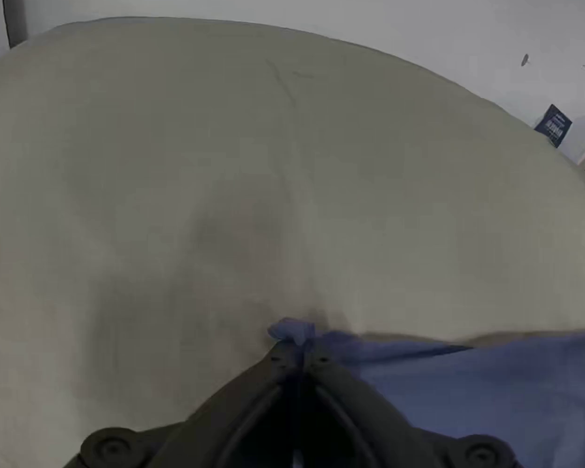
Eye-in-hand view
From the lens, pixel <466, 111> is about 407 millimeters away.
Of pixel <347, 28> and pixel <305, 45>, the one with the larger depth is pixel <347, 28>.
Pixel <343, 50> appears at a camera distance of 459 millimeters.
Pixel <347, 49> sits 472 millimeters from the camera.
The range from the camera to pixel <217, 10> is 495 millimeters.
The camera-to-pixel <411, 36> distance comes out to 514 millimeters.
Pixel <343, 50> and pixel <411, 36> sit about 243 millimeters from each other.
